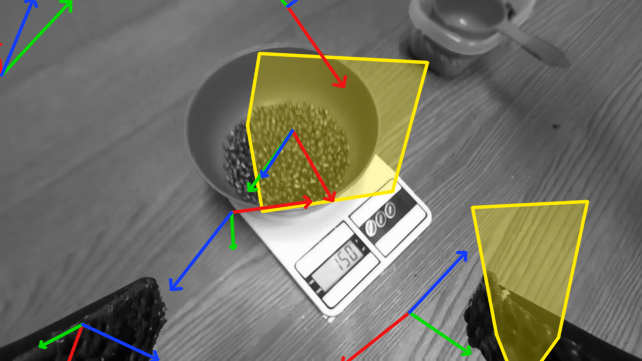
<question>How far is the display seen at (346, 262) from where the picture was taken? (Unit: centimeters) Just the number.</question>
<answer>31.8</answer>
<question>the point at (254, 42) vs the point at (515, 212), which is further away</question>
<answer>point at (254, 42)</answer>
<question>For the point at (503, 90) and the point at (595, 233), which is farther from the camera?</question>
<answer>point at (503, 90)</answer>
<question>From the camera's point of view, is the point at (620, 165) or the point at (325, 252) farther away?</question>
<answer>point at (620, 165)</answer>
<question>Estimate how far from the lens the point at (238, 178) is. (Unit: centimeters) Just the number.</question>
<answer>31.2</answer>
